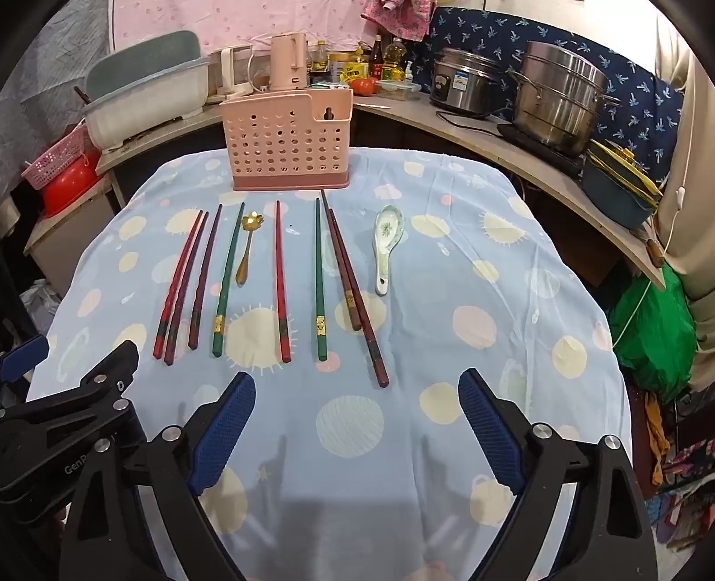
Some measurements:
> Estimate depth: point (324, 378).
20.7 centimetres
> Is point (169, 420) farther from the camera than point (205, 208), or is it the other way around?
point (205, 208)
> What depth would a depth sensor at the camera report for point (475, 230)?
33.9 centimetres
> how far point (169, 420) from point (205, 208)
30.5 centimetres
